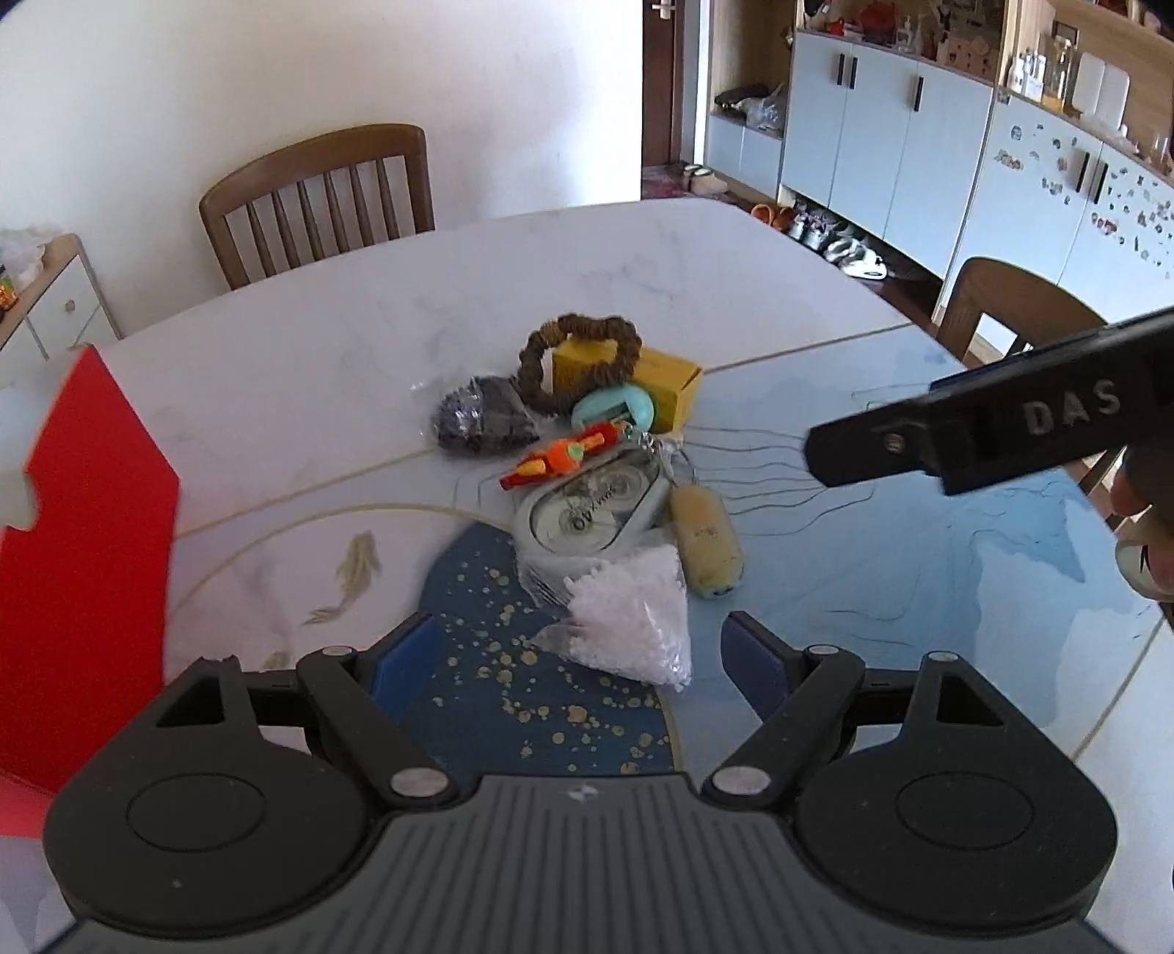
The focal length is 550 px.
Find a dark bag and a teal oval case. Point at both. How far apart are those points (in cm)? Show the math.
Dark bag: at (485, 415), depth ≈ 26.1 cm
Teal oval case: at (613, 408), depth ≈ 25.0 cm
Gap in the image plane ≈ 6.1 cm
Depth gap = 26.1 − 25.0 = 1.1 cm
Total distance = √(gap in the image plane² + depth gap²) = √(6.1² + 1.1²) = 6.2 cm
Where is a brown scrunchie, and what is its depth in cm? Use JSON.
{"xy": [580, 360], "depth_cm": 26.9}
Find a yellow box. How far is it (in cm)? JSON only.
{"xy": [665, 386], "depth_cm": 25.7}
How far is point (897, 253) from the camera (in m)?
1.841
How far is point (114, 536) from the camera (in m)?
0.181
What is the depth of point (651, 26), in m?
2.077
